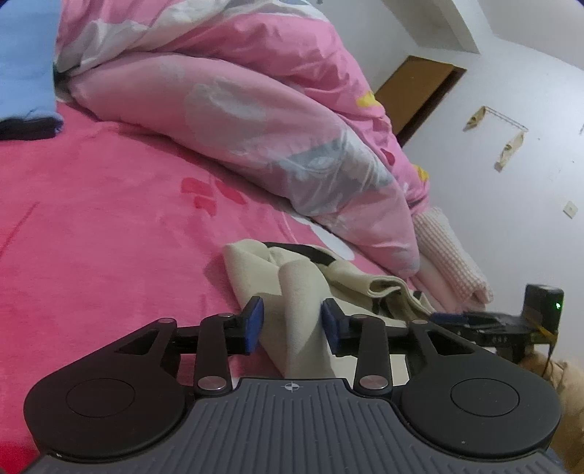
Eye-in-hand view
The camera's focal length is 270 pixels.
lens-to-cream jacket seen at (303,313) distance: 140 mm
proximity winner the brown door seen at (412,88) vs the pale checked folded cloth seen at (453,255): the pale checked folded cloth
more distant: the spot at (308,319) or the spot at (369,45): the spot at (369,45)
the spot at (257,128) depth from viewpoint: 343 mm
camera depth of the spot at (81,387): 44 mm
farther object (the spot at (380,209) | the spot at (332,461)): the spot at (380,209)
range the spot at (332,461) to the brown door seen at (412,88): 2775 mm
